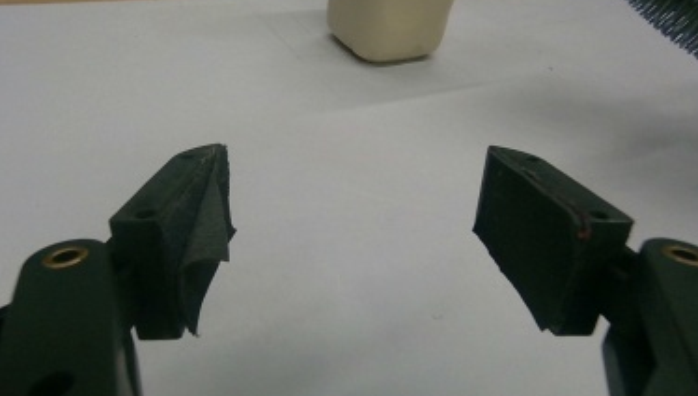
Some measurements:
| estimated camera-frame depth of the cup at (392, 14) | 0.292 m |
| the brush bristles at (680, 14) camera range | 0.209 m |
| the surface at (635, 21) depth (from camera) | 0.494 m |
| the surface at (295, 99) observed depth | 0.272 m |
